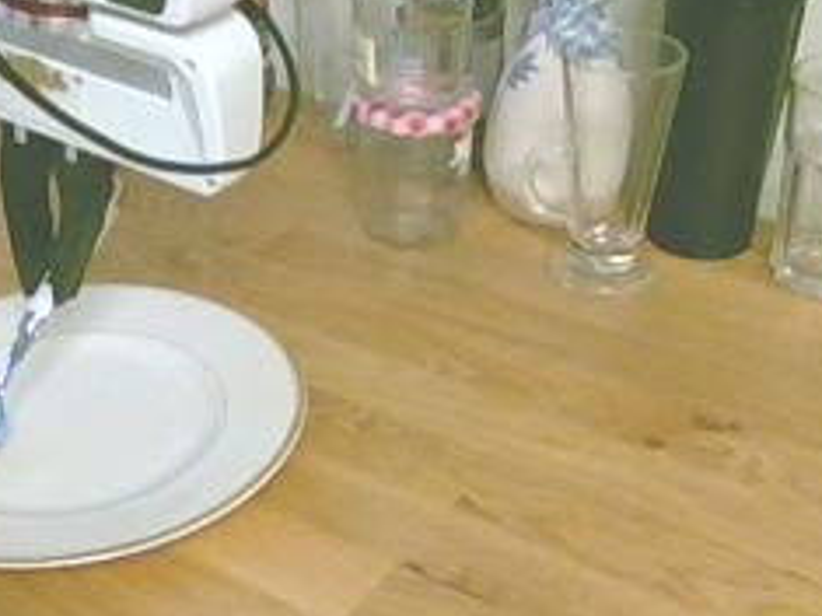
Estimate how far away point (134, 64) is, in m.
0.61
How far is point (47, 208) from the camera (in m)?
0.69
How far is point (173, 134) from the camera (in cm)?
61.4
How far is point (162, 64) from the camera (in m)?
0.60
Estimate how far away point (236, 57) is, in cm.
59.6
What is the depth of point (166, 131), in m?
0.61
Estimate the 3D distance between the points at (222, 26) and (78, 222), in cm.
13.3
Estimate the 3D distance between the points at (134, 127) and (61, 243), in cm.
9.1
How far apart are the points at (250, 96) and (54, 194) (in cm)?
12.1
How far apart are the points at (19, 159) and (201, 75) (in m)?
0.13
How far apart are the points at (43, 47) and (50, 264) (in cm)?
11.4
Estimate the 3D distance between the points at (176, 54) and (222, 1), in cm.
2.9
